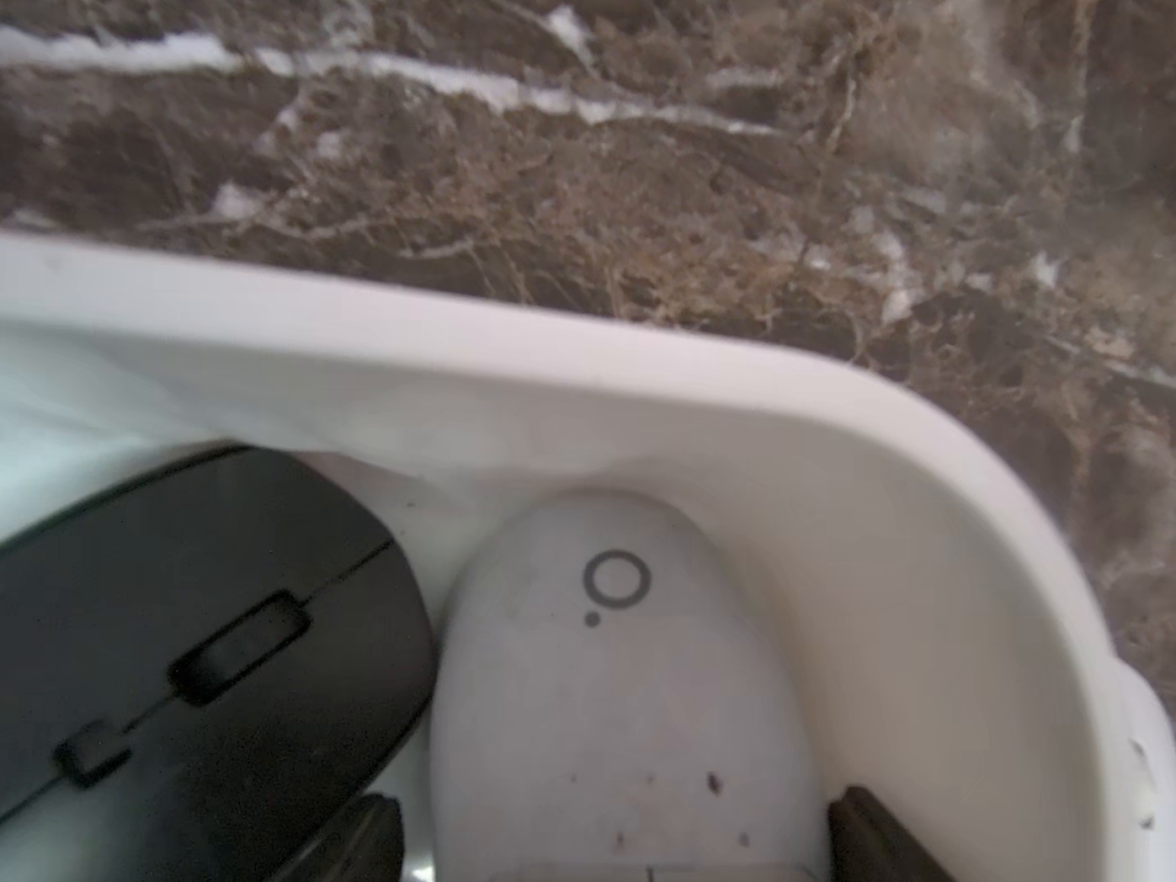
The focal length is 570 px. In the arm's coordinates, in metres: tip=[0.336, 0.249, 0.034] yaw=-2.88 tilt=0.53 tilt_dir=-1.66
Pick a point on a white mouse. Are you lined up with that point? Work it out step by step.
White mouse: pixel (617, 695)
Spot straight below the gripper: (608, 826)
Offset right in the picture ≈ -0.002 m
Offset up in the picture ≈ 0.026 m
Picture right, in the arm's axes = (cos(yaw), sin(yaw)) = (cos(-2.88), sin(-2.88)) = (-0.966, -0.259)
Picture up, in the arm's axes = (-sin(yaw), cos(yaw)) = (0.259, -0.966)
Move = offset right * picture right + offset up * picture up = -0.002 * (-0.966, -0.259) + 0.026 * (0.259, -0.966) = (0.009, -0.025) m
New position = tip + move = (0.336, 0.249) + (0.009, -0.025) = (0.345, 0.224) m
Length of the move = sqrt(0.009^2 + (-0.025)^2) = 0.027 m
Lined up (within 0.02 m)? 0.027 >= 0.02, so no
